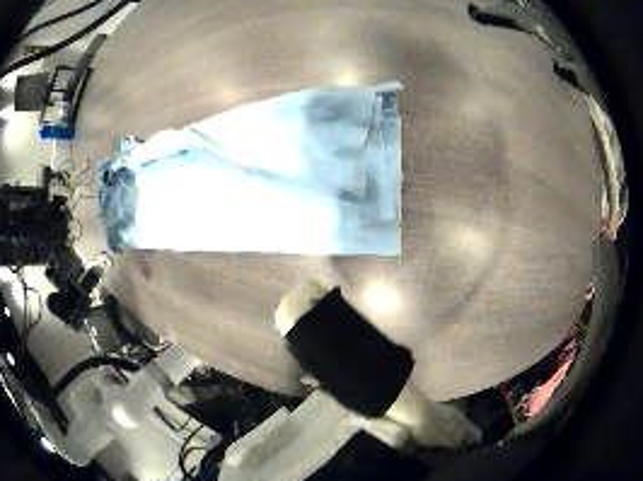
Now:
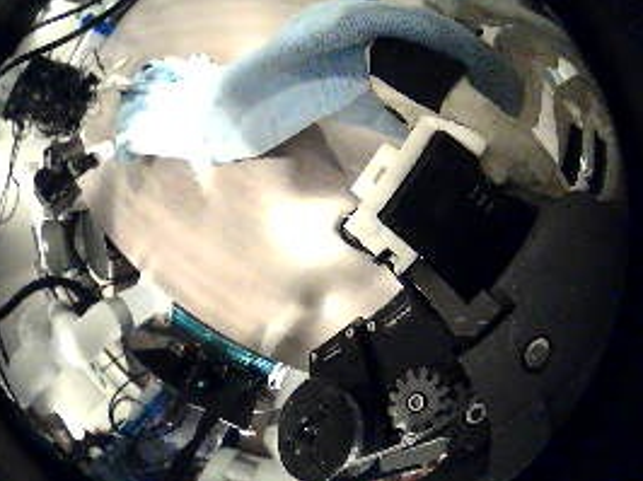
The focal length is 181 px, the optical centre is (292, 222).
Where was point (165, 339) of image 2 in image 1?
[216, 387]
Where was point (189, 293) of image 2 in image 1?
[202, 349]
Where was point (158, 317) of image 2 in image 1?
[198, 371]
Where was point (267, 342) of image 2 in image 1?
[281, 382]
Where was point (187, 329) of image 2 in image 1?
[227, 377]
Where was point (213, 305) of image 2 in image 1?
[224, 357]
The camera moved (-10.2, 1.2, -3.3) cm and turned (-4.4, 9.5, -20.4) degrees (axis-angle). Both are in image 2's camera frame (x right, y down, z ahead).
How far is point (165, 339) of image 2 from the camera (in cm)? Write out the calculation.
Same point in image 1: (216, 387)
Lens distortion: too large to triangulate
Depth by eye ≈ 46.8 cm
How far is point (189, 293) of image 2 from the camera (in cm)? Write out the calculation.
Same point in image 1: (202, 349)
Lens distortion: too large to triangulate
Depth by eye ≈ 29.4 cm
